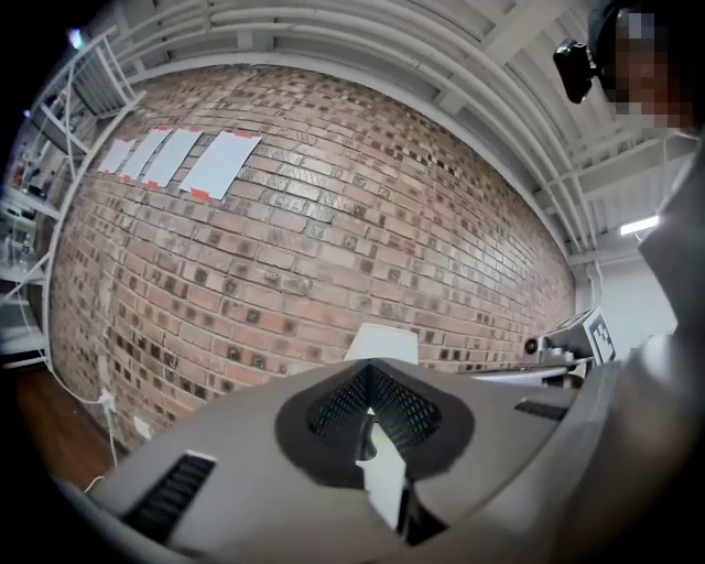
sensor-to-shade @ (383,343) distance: 0.336m
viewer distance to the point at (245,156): 0.437m
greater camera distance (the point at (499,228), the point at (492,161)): the point at (492,161)
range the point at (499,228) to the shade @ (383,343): 0.983m
